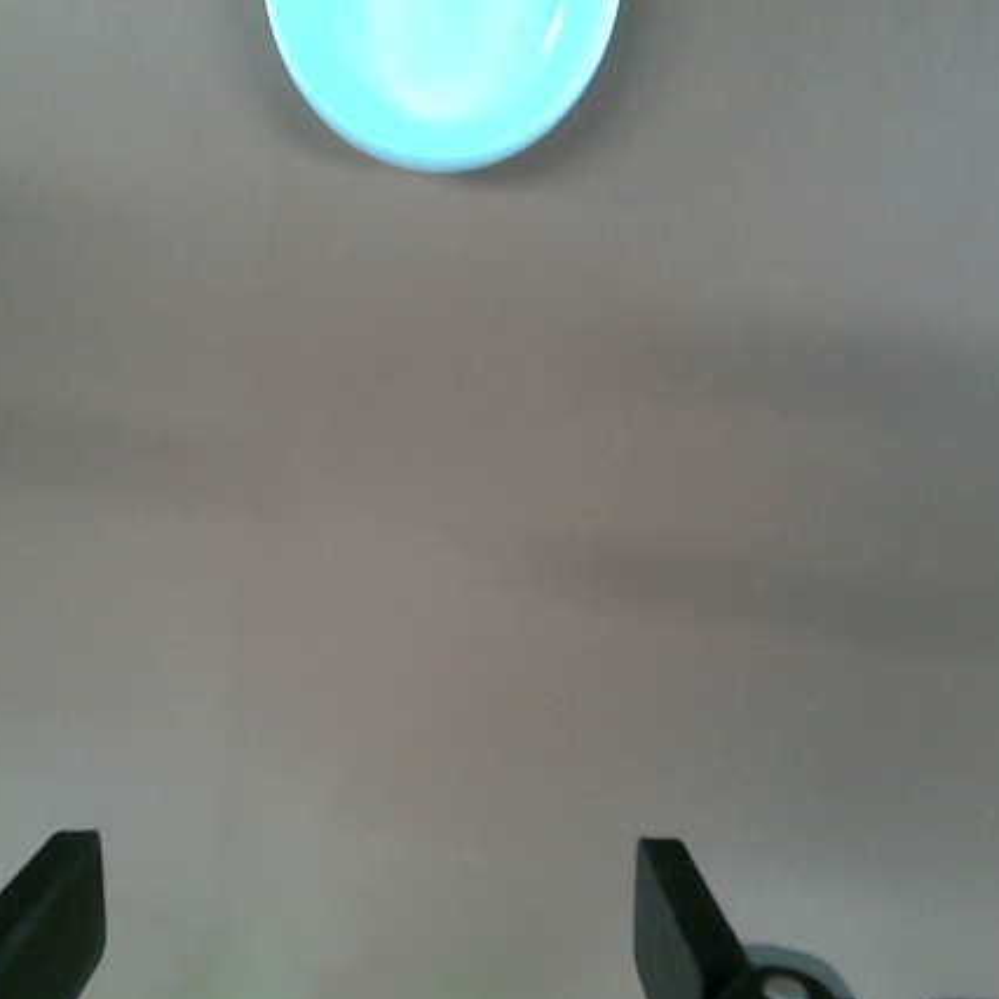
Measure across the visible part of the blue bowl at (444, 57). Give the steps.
Actual size ~ 11.1 cm
Opposite edges: (284, 66), (599, 66)
Size in the image = 599 - 284 = 315 px
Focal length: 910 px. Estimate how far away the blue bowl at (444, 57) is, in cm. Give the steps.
Distance = focal length * actual size / size in the image = 910 * 11.1 / 315 = 32.1 cm
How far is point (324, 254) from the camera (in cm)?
38.4
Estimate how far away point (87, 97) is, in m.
0.365
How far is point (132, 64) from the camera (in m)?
0.358
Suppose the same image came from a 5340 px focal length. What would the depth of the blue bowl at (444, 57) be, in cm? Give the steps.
Distance = focal length * actual size / size in the image = 5340 * 11.1 / 315 = 188.2 cm
